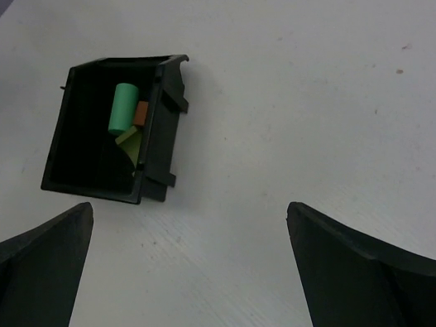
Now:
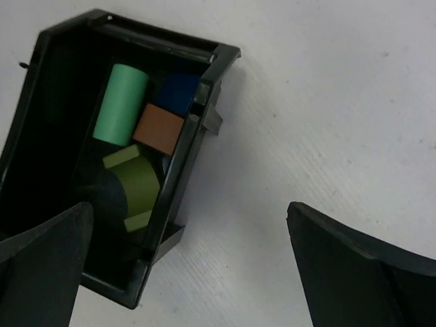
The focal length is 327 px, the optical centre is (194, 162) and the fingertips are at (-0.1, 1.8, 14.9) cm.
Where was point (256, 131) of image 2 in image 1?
[212, 104]
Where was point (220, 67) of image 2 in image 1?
[173, 61]
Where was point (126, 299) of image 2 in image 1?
[132, 199]
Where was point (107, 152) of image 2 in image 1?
[117, 136]
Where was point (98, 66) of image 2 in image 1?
[109, 92]
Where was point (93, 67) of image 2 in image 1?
[104, 91]
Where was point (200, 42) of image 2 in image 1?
[164, 57]
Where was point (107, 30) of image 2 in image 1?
[109, 64]
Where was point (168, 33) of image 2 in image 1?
[143, 58]
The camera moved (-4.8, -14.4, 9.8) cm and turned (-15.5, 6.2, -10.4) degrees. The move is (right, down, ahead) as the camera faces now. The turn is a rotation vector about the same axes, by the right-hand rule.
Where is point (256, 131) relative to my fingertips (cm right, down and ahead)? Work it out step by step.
In image 1: (212, 104)
Lens distortion: small
With the camera's turn undone = (212, 104) rotated by (15.5, -6.2, 10.4) degrees = (196, 8)
Parallax in y = 8 − 131 = -123 px
Pixels from centre = 8 − 162 = -154 px
Depth = (focal length × move down − pixels from centre × move ahead) ÷ parallax = (327 × (-14.4) − (-154) × 9.8) ÷ (-123) = (-4708.8 − (-1509.2)) ÷ (-123) = -3199.6 ÷ (-123) = 26.0 cm
Right of the camera = (x − centre x) × depth ÷ focal length = (256 − 194) × 26.0 ÷ 327 = 4.9 cm
Down from the camera = (y − centre y) × depth ÷ focal length = (131 − 162) × 26.0 ÷ 327 = -2.5 cm
Offset = (right, down, depth) − fingertips = (4.9, -2.5, 26.0) − (-0.1, 1.8, 14.9) = (5.0, -4.3, 11.1) cm
Would closing now pinch that exact spot? no
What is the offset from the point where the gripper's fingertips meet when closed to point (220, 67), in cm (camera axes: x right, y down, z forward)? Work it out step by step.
In image 1: (173, 61)
Lens distortion: small
With the camera's turn undone = (173, 61) rotated by (15.5, -6.2, 10.4) degrees = (162, -55)
Parallax in y = -55 − 67 = -122 px
Pixels from centre = -55 − 162 = -217 px
Depth = (focal length × move down − pixels from centre × move ahead) ÷ parallax = (327 × (-14.4) − (-217) × 9.8) ÷ (-122) = (-4708.8 − (-2126.6)) ÷ (-122) = -2582.2 ÷ (-122) = 21.2 cm
Right of the camera = (x − centre x) × depth ÷ focal length = (220 − 194) × 21.2 ÷ 327 = 1.7 cm
Down from the camera = (y − centre y) × depth ÷ focal length = (67 − 162) × 21.2 ÷ 327 = -6.2 cm
Offset = (right, down, depth) − fingertips = (1.7, -6.2, 21.2) − (-0.1, 1.8, 14.9) = (1.8, -8.0, 6.3) cm
Would closing now pinch that exact spot? no
